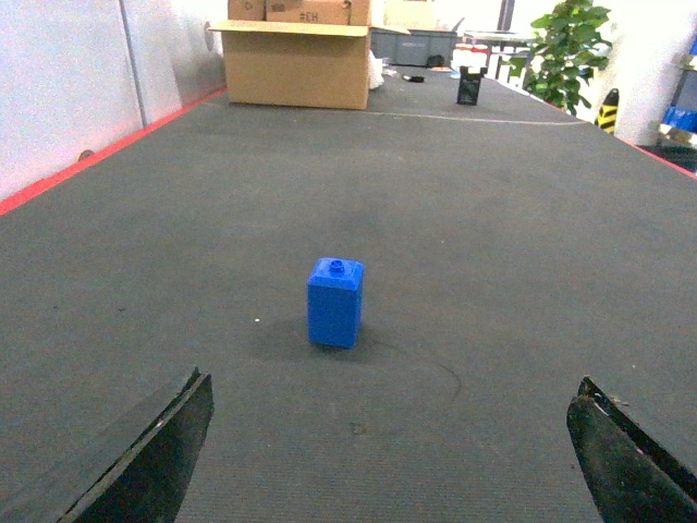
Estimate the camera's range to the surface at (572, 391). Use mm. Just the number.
381
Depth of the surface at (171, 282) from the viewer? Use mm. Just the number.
505
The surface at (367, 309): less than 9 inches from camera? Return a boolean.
false
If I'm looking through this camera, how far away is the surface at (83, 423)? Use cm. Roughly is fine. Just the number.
33
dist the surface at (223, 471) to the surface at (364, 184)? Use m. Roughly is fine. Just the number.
0.61
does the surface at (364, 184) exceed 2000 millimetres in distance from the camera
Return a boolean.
false
